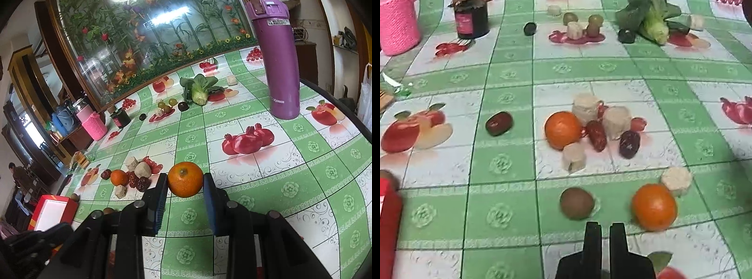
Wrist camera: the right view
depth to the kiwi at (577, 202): 204mm
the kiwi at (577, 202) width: 26mm
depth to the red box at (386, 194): 176mm
